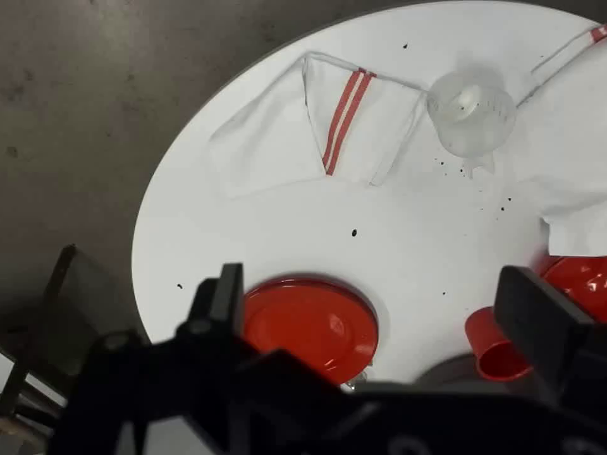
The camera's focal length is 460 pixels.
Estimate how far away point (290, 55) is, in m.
0.562
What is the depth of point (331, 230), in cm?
68.5
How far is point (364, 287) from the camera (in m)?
0.744
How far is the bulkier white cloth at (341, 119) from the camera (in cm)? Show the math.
Physical size ≈ 26.2 cm
Edges: (217, 130), (421, 112)
Apparent size = √((421 - 217)² + (130 - 112)²) = 205 px
Distance from the camera = focal length × physical size / apparent size = 460 × 26.2 / 205 = 58.8 cm
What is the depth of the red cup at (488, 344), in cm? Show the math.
Physical size ≈ 11.5 cm
Edges: (470, 315), (511, 379)
Apparent size = √((511 - 470)² + (379 - 315)²) = 76 px
Distance from the camera = focal length × physical size / apparent size = 460 × 11.5 / 76 = 69.6 cm
